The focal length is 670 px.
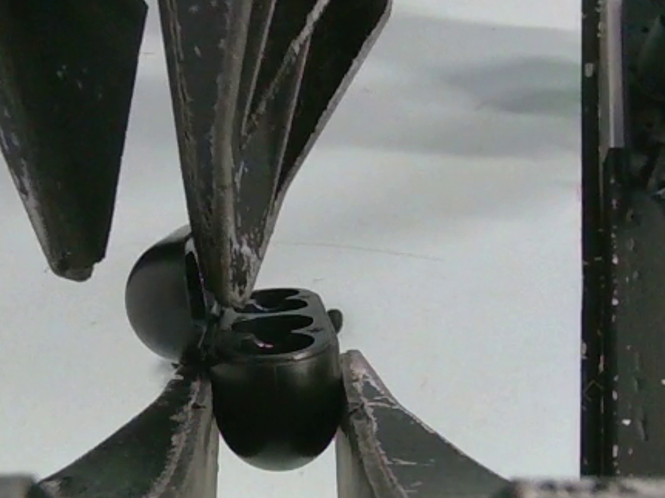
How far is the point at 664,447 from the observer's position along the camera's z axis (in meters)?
0.411

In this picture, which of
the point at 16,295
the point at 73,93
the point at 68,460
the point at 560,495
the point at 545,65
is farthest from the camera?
the point at 545,65

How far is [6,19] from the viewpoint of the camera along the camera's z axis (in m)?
0.118

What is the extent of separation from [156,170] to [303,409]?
1.526ft

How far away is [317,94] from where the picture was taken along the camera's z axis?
15.1 centimetres

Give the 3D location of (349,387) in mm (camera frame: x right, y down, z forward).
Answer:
(3, 25, 119)

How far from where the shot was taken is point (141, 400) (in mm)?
449

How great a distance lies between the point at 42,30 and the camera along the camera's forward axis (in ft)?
0.413

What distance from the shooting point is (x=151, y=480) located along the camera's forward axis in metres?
0.078

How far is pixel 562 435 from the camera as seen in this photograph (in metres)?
0.423

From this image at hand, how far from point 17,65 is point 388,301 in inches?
14.74

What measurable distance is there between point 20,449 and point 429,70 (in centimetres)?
43.9

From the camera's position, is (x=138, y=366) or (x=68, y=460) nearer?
(x=68, y=460)

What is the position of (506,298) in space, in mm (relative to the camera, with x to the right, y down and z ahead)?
(121, 35, 471)

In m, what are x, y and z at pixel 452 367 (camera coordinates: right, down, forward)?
(0.080, 0.080, 0.449)

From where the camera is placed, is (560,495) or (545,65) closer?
(560,495)

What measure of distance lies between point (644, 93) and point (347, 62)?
449 mm

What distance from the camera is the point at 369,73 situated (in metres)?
0.583

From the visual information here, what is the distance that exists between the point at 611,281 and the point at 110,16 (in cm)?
41.0

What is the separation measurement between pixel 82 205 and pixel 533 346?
14.59 inches

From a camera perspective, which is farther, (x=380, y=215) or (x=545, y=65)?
(x=545, y=65)

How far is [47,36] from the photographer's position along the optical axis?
127mm

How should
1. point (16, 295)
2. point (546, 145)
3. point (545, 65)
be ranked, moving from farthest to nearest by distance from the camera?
point (545, 65) → point (546, 145) → point (16, 295)
